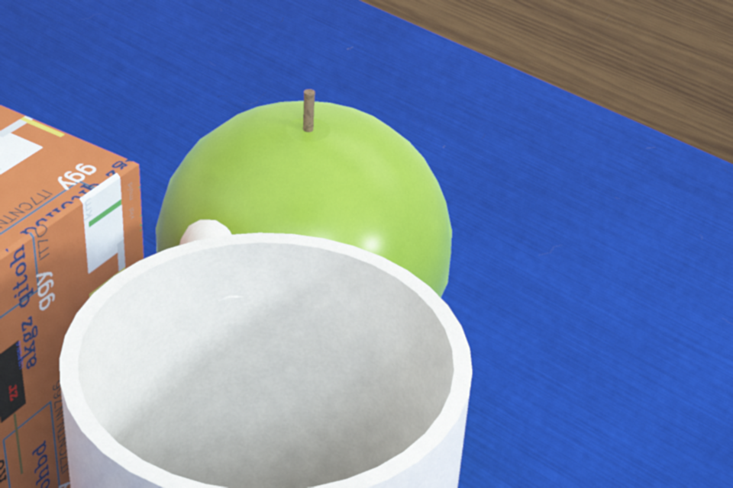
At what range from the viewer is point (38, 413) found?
30.6 cm

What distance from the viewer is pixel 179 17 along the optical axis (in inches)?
20.57

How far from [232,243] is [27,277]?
0.044m

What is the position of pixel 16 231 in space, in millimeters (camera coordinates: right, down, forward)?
(-68, -2, 283)

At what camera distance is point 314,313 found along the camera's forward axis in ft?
0.931

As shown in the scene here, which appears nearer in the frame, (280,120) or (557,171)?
(280,120)

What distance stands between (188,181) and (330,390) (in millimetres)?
74

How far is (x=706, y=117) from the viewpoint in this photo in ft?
7.178

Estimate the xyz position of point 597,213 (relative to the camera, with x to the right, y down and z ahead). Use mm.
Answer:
(69, -9, 438)

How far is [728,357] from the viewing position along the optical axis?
387 millimetres

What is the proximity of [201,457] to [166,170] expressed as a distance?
0.158 metres

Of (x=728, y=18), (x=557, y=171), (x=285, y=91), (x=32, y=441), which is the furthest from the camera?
(x=728, y=18)

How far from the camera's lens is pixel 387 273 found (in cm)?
26.9

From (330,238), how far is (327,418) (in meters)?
0.046

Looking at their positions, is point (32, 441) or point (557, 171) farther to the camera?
point (557, 171)

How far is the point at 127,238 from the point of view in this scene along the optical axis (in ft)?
1.021

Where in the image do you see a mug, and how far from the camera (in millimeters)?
(264, 370), 294 millimeters

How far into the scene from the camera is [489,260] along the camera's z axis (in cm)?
41.6
